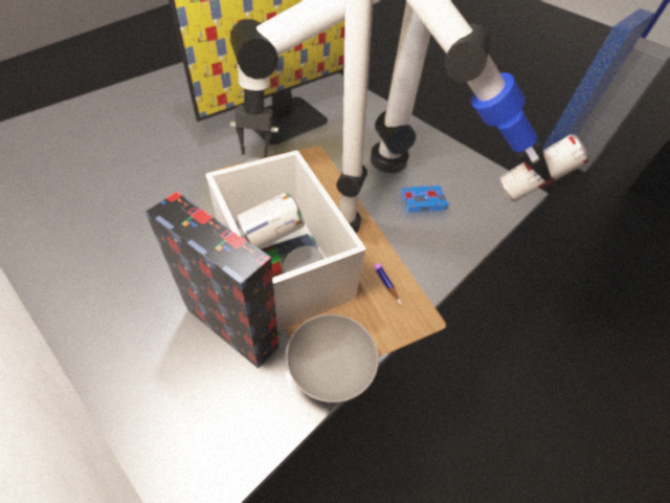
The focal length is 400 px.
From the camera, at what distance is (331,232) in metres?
0.81

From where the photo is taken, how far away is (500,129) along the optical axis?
1.952 feet

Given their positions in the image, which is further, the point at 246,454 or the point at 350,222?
the point at 350,222

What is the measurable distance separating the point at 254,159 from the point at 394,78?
1.244ft

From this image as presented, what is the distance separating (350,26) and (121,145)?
0.79m

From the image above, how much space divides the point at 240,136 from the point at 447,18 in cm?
55.7

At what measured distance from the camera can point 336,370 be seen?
73.7 cm

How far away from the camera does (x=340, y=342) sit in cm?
76.7

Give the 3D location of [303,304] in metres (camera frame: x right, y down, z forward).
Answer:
(-0.060, 0.100, 0.750)

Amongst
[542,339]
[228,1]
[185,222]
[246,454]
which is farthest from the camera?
[542,339]

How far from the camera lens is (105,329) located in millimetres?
759

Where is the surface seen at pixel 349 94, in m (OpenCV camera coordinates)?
(0.024, -0.270, 0.687)

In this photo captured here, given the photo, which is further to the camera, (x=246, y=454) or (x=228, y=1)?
(x=228, y=1)

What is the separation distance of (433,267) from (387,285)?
13.2 centimetres

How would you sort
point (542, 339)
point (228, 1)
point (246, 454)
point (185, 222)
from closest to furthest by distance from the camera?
point (185, 222) < point (246, 454) < point (228, 1) < point (542, 339)

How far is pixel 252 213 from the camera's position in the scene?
2.358ft

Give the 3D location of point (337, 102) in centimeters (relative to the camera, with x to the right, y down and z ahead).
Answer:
(0.9, -49.2, 131.0)

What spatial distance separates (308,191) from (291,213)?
0.15 metres

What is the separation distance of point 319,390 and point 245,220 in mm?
330

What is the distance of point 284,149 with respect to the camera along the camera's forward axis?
113.7 cm

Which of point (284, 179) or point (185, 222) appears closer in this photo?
point (185, 222)

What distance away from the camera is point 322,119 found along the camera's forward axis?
122.4 centimetres

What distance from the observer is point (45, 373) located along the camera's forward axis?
578mm
